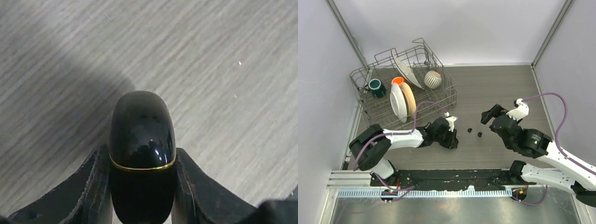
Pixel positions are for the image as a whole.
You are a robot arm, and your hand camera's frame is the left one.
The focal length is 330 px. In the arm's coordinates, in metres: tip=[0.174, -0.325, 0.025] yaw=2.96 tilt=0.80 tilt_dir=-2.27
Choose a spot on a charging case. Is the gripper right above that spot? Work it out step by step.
Charging case: at (142, 149)
Going straight down, the gripper lands at: (130, 145)
Error right in the image ≈ -0.018 m (measured in the arm's xy plane; from this camera angle, the point appears right of the landing spot)
Error up in the image ≈ 0.014 m
Image right, in the arm's axes = (cos(yaw), sin(yaw)) = (cos(2.96), sin(2.96)) = (-0.984, 0.181)
Image up, in the arm's axes = (-sin(yaw), cos(yaw)) = (-0.181, -0.984)
Move = error right × image right + error up × image up = -0.018 × (-0.984, 0.181) + 0.014 × (-0.181, -0.984) = (0.015, -0.017) m
Goal = tip + move = (0.174, -0.325) + (0.015, -0.017) = (0.189, -0.342) m
Length of the move = √(0.015² + (-0.017)²) = 0.023 m
Lined up (within 0.02 m)? 0.023 ≥ 0.02, so no
